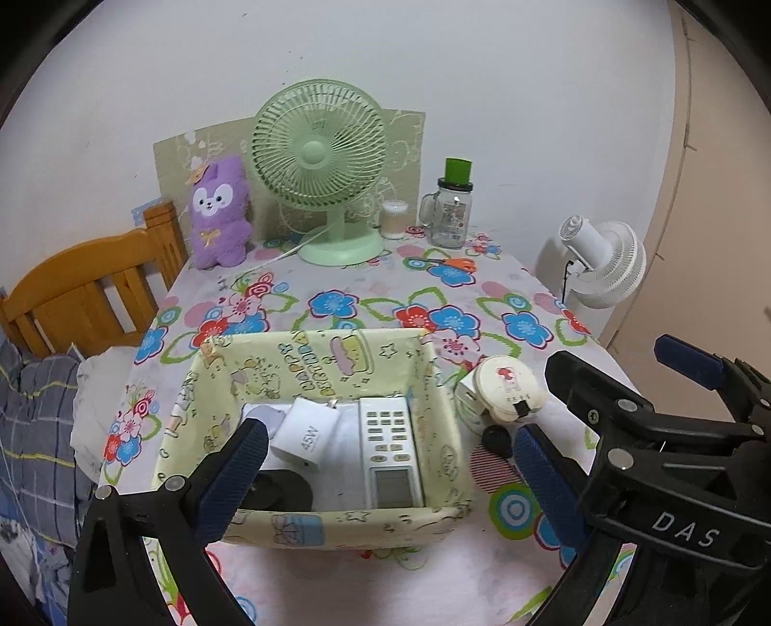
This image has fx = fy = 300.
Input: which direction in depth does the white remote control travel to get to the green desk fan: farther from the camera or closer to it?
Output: farther
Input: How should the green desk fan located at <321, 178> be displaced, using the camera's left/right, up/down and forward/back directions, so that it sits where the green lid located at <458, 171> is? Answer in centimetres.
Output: 22.8cm to the right, then 8.6cm up, then 11.4cm forward
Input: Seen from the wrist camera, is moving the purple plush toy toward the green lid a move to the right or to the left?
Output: right
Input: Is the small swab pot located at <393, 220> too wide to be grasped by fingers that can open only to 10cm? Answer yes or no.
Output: no
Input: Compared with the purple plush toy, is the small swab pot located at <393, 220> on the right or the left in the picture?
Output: right
